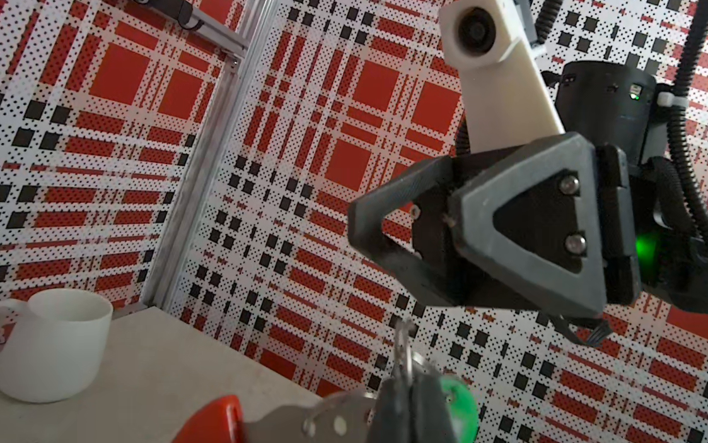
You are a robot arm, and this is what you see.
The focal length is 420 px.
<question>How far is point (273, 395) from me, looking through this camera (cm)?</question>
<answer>69cm</answer>
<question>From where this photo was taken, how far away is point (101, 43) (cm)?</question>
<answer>57cm</answer>
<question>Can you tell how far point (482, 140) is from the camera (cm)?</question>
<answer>21cm</answer>
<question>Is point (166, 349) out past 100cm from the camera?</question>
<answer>no</answer>
